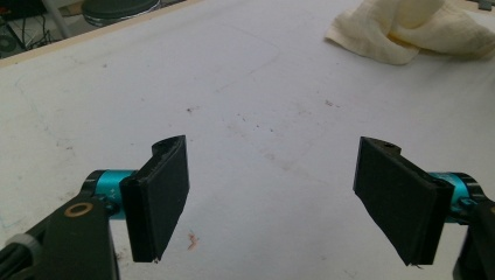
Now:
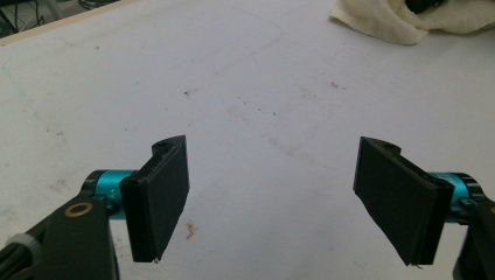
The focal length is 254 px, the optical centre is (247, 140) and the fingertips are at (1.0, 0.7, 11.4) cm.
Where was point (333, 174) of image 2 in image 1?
[326, 188]
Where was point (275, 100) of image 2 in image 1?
[272, 117]
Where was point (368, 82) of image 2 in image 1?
[360, 100]
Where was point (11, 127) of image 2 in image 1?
[23, 141]
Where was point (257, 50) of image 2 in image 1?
[256, 69]
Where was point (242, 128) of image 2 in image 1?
[241, 144]
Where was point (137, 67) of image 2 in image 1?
[142, 84]
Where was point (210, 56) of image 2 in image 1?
[212, 75]
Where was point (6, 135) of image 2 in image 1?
[19, 149]
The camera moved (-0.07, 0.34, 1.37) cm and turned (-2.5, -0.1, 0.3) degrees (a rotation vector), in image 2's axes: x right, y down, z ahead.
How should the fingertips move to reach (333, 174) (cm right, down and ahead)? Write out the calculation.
In image 1: (326, 188)
Lens distortion: small
Corrected for the turn = (326, 188) rotated by (2.5, 0.1, -0.3) degrees = (326, 176)
Shift in x = 326 - 333 = -7 px, too small to triangulate
Estimated depth ≈ 18.7 cm
Right of the camera = (x - centre x) * depth / focal length = (333 - 247) * 18.7 / 254 = 6.3 cm
Down from the camera = (y - centre y) * depth / focal length = (174 - 140) * 18.7 / 254 = 2.5 cm
Offset = (right, down, depth) - fingertips = (6.3, 2.5, 18.7) - (1.0, 0.7, 11.4) = (5.3, 1.8, 7.3) cm
If I closed now, would that point be between the fingertips? no
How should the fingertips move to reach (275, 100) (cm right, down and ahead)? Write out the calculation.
In image 1: (272, 117)
Lens distortion: small
Corrected for the turn = (272, 117) rotated by (2.5, 0.1, -0.3) degrees = (272, 106)
Shift in y = 106 - 100 = 6 px, too small to triangulate
Estimated depth ≈ 24.2 cm
Right of the camera = (x - centre x) * depth / focal length = (275 - 247) * 24.2 / 254 = 2.7 cm
Down from the camera = (y - centre y) * depth / focal length = (100 - 140) * 24.2 / 254 = -3.8 cm
Offset = (right, down, depth) - fingertips = (2.7, -3.8, 24.2) - (1.0, 0.7, 11.4) = (1.7, -4.5, 12.8) cm
If I closed now, would that point be between the fingertips? no
